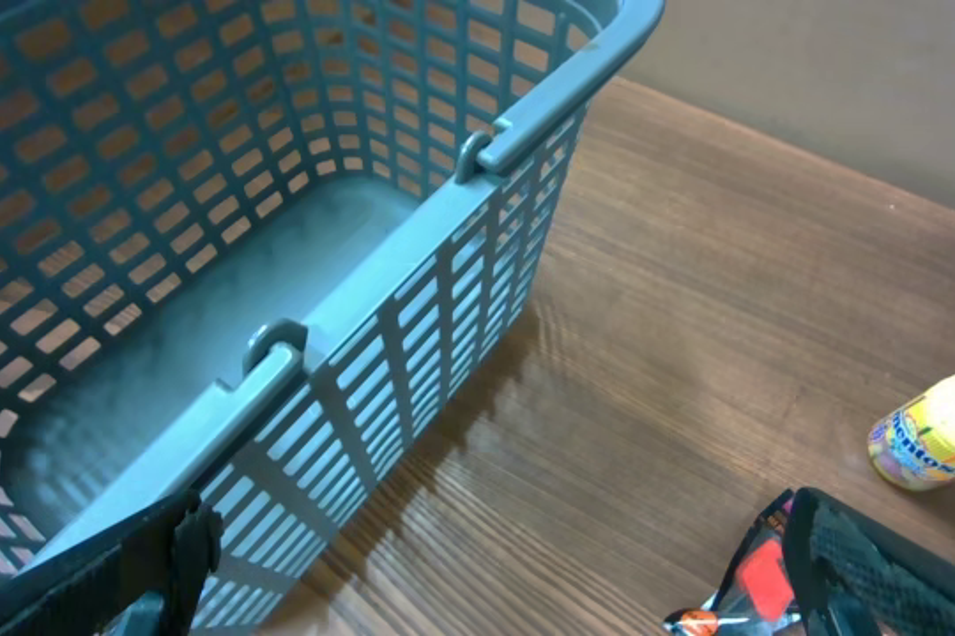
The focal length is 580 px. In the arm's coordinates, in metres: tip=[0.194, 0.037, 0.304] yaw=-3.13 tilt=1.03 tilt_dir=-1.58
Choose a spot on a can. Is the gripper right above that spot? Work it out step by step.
Can: at (948, 435)
Where the gripper would land: below the picture
Offset right in the picture ≈ 0.296 m
Offset up in the picture ≈ 0.114 m
Picture right, in the arm's axes = (cos(yaw), sin(yaw)) = (cos(-3.13), sin(-3.13)) = (-1.000, -0.012)
Picture up, in the arm's axes = (-sin(yaw), cos(yaw)) = (0.012, -1.000)
Move = offset right · picture right + offset up · picture up = 0.296 · (-1.000, -0.012) + 0.114 · (0.012, -1.000) = (-0.295, -0.118) m
New position = tip + move = (0.194, 0.037) + (-0.295, -0.118) = (-0.101, -0.081) m
Distance to move = √((-0.295)² + (-0.118)²) = 0.318 m
Lined up (within 0.02 m)? 0.318 ≥ 0.02, so no
